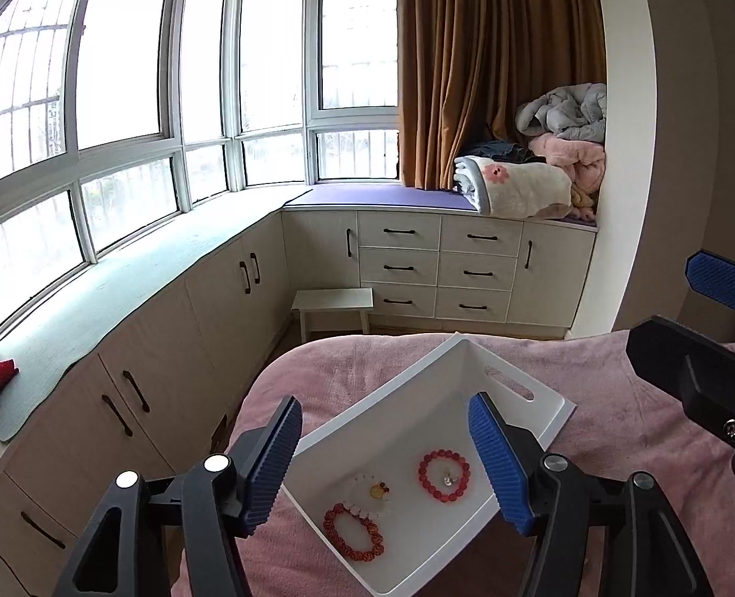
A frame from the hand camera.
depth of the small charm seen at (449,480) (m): 0.34
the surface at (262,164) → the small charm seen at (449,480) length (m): 2.14
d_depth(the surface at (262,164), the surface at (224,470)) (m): 1.90
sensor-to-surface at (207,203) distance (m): 1.71
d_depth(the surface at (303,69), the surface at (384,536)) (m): 1.28
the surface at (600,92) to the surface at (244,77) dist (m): 2.06
